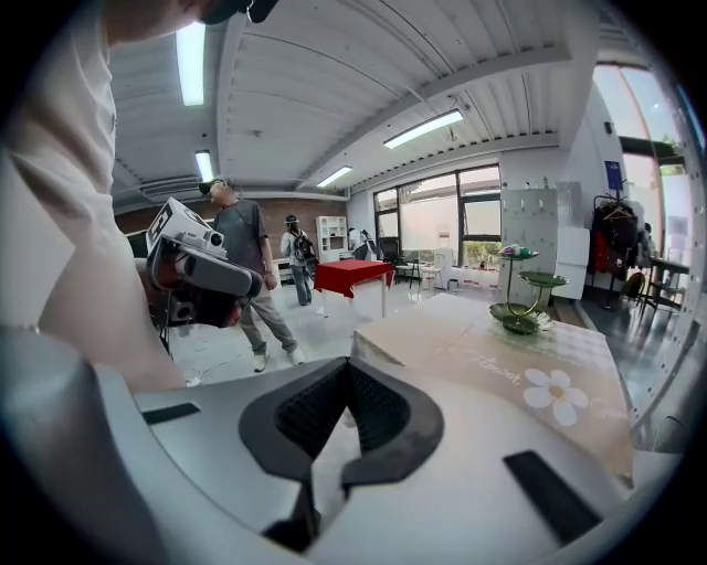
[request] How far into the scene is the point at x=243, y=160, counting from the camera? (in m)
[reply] Approx. 2.564 meters.
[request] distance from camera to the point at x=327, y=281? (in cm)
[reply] Approx. 202.2 centimeters.
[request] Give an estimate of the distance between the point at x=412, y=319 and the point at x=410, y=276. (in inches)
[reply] Approx. 149.5 inches.
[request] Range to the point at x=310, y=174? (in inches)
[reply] Approx. 138.8 inches.
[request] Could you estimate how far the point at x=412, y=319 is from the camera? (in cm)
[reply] Approx. 62.4 centimeters.
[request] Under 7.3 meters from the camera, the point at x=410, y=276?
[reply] Yes.
